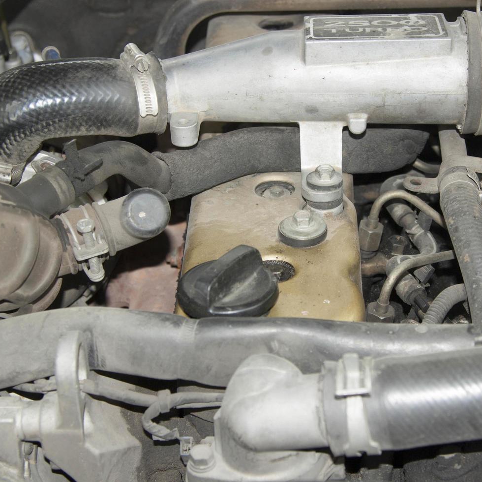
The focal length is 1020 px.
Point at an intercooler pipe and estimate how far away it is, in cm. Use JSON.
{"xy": [295, 88], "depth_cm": 74.4}
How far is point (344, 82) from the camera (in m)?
0.738
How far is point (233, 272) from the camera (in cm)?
65.3
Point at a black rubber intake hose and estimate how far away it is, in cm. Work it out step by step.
Pixel: (283, 156)
Edge pixels: (168, 165), (426, 138)
Size in the image = √((426 − 168)² + (165 − 138)²) = 259 px
Physical size ≈ 20.2 cm
Distance = focal length × physical size / size in the image = 1020 × 20.2 / 259 = 79.6 cm
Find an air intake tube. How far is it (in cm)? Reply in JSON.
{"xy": [55, 109], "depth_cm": 71.9}
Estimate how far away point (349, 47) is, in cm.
73.3
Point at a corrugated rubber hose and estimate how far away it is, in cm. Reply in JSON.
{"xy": [474, 251], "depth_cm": 68.7}
